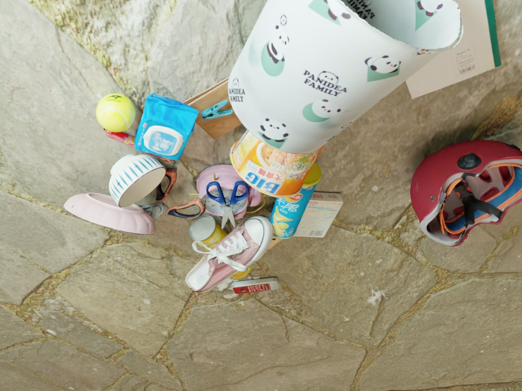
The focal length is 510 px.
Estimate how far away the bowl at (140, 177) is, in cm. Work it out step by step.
Opposite edges: (110, 174), (165, 174)
Actual size across the line of sight ≈ 10.7 cm
Apparent size = 165 - 110 = 55 px
Depth = focal length * actual size / apparent size = 510 * 10.7 / 55 = 99.2 cm
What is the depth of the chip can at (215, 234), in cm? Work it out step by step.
Opposite edges: (194, 219), (248, 273)
Actual size across the line of sight ≈ 18.6 cm
Apparent size = sqrt((248 - 194)^2 + (273 - 219)^2) = 76 px
Depth = focal length * actual size / apparent size = 510 * 18.6 / 76 = 124.8 cm
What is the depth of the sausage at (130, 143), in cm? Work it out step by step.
Opposite edges: (104, 130), (174, 161)
Actual size across the line of sight ≈ 14.6 cm
Apparent size = sqrt((174 - 104)^2 + (161 - 130)^2) = 77 px
Depth = focal length * actual size / apparent size = 510 * 14.6 / 77 = 96.7 cm
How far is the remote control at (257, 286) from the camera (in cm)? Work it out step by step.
Opposite edges: (232, 287), (278, 282)
Actual size across the line of sight ≈ 13.5 cm
Apparent size = sqrt((278 - 232)^2 + (287 - 282)^2) = 46 px
Depth = focal length * actual size / apparent size = 510 * 13.5 / 46 = 149.7 cm
